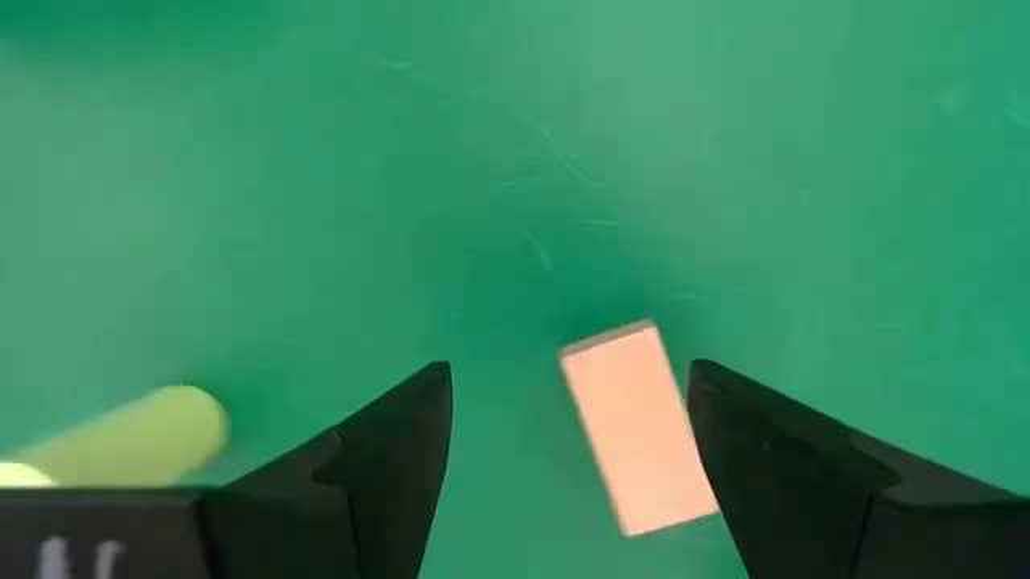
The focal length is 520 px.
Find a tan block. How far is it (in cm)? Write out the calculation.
Position in the image: (636, 425)
Opposite edges: (604, 333), (672, 526)
Size in the image = √((672 - 604)² + (526 - 333)²) = 205 px
Actual size ≈ 6.5 cm
Distance from the camera = focal length · actual size / size in the image = 520 · 6.5 / 205 = 16.5 cm
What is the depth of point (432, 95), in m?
0.17
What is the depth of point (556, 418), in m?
0.17
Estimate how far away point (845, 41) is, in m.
0.15
